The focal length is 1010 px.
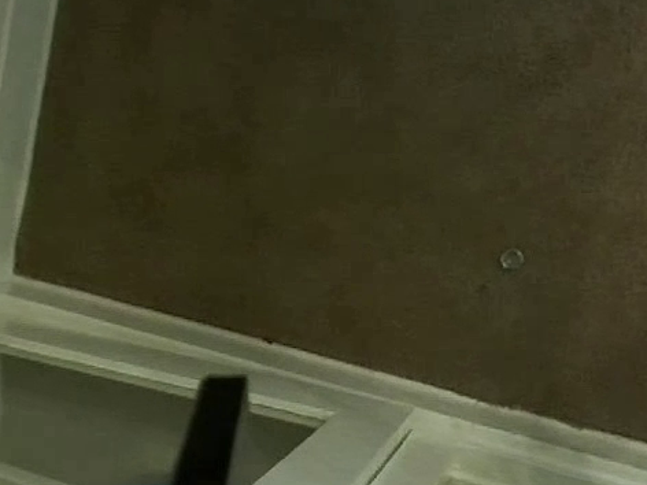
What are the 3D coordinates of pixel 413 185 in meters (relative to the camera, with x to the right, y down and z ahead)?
(0.094, -0.059, 1.057)

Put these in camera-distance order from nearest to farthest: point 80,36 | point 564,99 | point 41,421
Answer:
1. point 41,421
2. point 564,99
3. point 80,36

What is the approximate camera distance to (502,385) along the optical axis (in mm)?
1046

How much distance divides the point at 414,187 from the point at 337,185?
0.276 feet

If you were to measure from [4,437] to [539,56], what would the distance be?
2.020ft

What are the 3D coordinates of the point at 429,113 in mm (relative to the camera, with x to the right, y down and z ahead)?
(110, -134, 1044)

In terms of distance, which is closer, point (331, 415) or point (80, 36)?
point (331, 415)

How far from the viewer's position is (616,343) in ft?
3.295

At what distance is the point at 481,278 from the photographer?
1043 mm

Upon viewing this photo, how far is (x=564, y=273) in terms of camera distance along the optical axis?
1.016 m

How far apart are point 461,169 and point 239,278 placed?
27.8 cm

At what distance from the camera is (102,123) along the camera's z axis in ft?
3.801

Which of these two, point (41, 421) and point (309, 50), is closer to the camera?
point (41, 421)

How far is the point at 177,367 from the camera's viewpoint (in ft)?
3.326

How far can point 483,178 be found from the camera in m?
1.033

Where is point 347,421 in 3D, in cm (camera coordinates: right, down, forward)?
(2.2, 16.2, 90.1)

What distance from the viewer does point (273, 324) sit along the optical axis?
112.0 cm

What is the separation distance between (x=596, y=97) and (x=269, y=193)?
0.359 meters

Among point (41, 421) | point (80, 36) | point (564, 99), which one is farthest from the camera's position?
point (80, 36)

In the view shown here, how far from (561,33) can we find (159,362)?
0.521 m

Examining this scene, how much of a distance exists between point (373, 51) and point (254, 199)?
20.7cm

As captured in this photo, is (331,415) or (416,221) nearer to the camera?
(331,415)

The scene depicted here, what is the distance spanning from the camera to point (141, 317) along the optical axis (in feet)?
3.785
